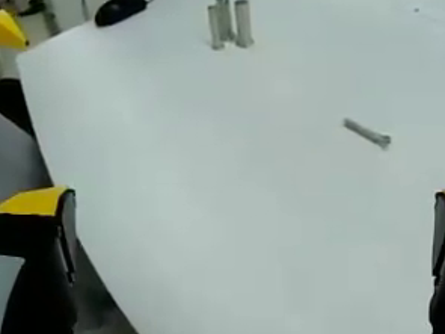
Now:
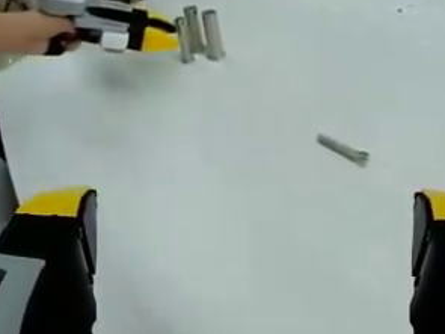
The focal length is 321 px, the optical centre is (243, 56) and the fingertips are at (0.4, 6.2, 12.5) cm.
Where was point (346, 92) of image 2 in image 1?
[367, 82]
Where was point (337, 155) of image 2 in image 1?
[361, 138]
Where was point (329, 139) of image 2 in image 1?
[354, 123]
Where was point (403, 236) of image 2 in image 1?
[424, 233]
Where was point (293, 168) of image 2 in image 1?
[321, 149]
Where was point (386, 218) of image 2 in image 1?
[405, 198]
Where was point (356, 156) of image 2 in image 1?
[380, 139]
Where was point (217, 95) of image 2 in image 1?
[245, 80]
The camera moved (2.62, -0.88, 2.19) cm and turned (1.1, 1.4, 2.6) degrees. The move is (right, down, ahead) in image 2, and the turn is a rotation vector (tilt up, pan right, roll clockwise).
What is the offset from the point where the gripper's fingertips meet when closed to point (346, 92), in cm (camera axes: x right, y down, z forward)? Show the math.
Match in image 1: (367, 82)
Lens distortion: too large to triangulate
Estimated depth ≈ 33.4 cm
Right of the camera ≈ 11.2 cm
Down from the camera ≈ 3.9 cm
From the fingertips = (right, down, depth) - fingertips = (11.2, 3.9, 33.4) - (0.4, 6.2, 12.5) = (10.8, -2.3, 20.9) cm
Between the fingers? no
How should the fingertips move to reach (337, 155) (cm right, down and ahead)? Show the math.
Match in image 1: (361, 138)
Lens distortion: too large to triangulate
Estimated depth ≈ 26.3 cm
Right of the camera ≈ 8.2 cm
Down from the camera ≈ 8.6 cm
From the fingertips = (right, down, depth) - fingertips = (8.2, 8.6, 26.3) - (0.4, 6.2, 12.5) = (7.8, 2.4, 13.8) cm
Between the fingers? no
